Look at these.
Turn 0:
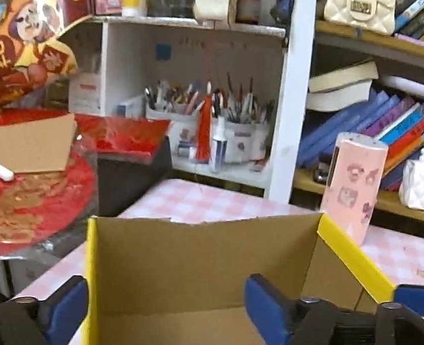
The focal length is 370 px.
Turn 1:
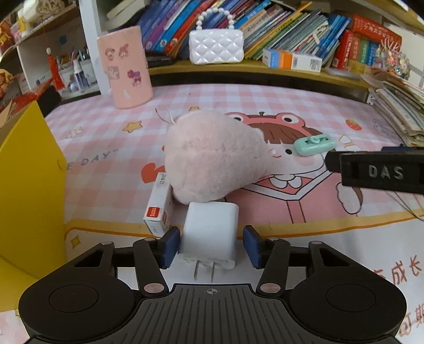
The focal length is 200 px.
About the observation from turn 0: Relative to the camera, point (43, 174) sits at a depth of 582mm.
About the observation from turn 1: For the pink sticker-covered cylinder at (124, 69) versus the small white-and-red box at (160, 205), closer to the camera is the small white-and-red box.
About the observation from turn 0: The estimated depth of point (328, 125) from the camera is 696mm.
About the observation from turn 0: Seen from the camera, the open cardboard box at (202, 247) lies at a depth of 351mm.
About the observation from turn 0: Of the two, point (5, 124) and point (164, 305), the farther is point (5, 124).
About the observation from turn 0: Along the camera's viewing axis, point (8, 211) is 490mm out.
